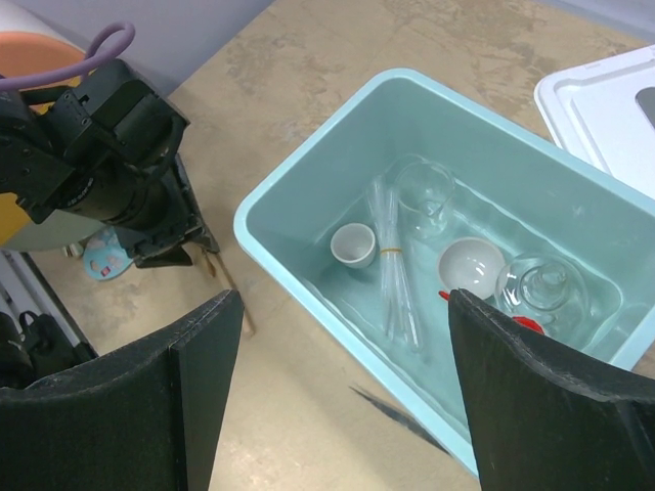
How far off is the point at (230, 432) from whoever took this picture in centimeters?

~44.6 cm

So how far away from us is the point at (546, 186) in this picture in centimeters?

~34.7 cm

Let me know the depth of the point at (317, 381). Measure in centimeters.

~44.3 cm

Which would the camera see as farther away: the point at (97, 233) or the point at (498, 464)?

the point at (97, 233)

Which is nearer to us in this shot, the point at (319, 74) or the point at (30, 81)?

the point at (30, 81)

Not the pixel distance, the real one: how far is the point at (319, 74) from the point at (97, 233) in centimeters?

~36.8 cm

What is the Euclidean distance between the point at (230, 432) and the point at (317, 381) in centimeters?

~10.1 cm

